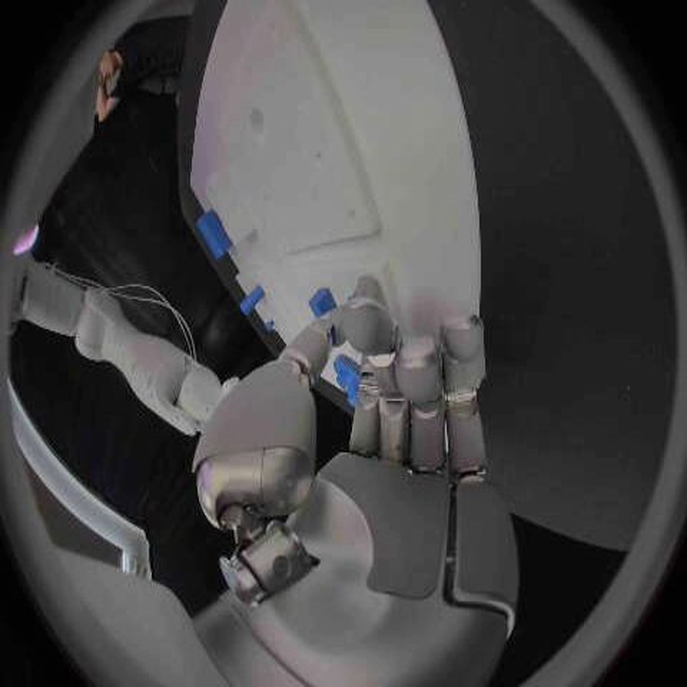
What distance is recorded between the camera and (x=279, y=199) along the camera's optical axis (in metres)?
0.124

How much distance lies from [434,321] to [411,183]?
0.223 feet

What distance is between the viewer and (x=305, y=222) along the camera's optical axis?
0.402 feet

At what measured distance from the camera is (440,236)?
0.085 m

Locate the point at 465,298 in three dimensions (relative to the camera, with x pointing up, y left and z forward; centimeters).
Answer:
(2.0, -6.6, 9.5)

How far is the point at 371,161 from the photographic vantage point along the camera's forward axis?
3.18 inches

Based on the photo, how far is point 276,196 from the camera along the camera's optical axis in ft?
0.406

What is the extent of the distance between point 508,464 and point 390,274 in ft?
0.695

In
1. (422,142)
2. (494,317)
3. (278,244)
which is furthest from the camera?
(278,244)

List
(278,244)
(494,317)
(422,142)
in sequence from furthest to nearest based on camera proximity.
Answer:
(278,244) > (494,317) > (422,142)

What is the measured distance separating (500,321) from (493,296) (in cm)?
1.4

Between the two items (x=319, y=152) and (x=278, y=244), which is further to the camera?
(x=278, y=244)

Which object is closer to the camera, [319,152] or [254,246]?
[319,152]

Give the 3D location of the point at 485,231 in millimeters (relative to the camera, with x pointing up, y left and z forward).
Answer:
(42, -66, 71)

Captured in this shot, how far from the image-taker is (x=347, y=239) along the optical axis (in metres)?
0.121

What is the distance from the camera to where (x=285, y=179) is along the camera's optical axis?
4.27 inches

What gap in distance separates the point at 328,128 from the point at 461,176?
65 millimetres

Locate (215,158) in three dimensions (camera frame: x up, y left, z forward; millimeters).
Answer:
(158, 140, 142)

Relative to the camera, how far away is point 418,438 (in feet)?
0.268

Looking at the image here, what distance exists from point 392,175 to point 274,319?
0.273m

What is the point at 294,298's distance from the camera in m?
0.220

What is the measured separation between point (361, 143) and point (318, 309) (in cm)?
9.7

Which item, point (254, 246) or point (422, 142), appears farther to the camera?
point (254, 246)
